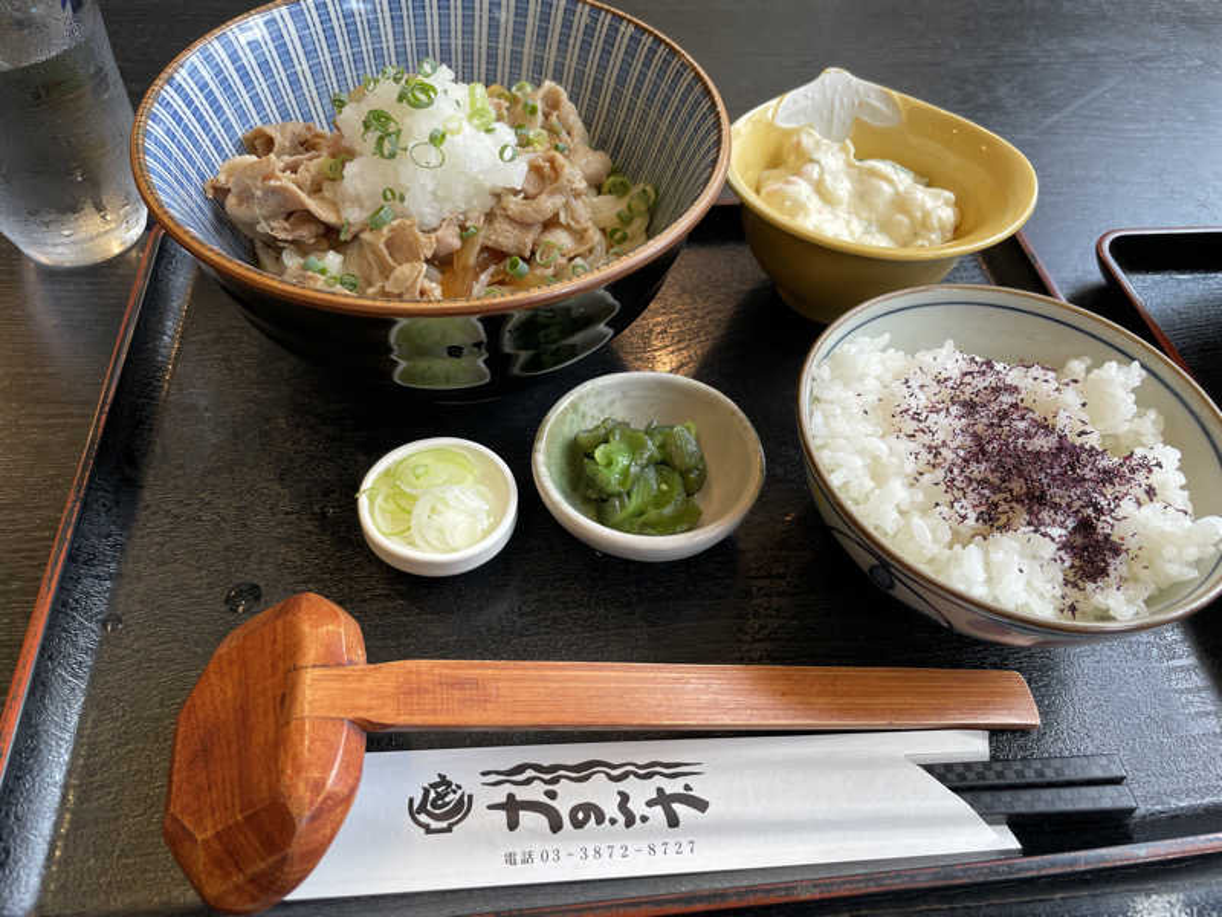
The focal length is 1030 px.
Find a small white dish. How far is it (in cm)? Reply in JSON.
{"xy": [640, 410], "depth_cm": 36.5}
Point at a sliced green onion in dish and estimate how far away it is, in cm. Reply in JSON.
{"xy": [433, 500], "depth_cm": 32.4}
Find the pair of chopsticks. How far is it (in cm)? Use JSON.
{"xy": [1040, 787], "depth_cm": 28.6}
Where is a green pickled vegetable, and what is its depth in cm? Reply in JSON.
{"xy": [642, 476], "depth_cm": 33.4}
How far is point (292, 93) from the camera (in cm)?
39.0
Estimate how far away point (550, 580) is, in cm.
32.9
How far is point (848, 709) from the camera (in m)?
0.295
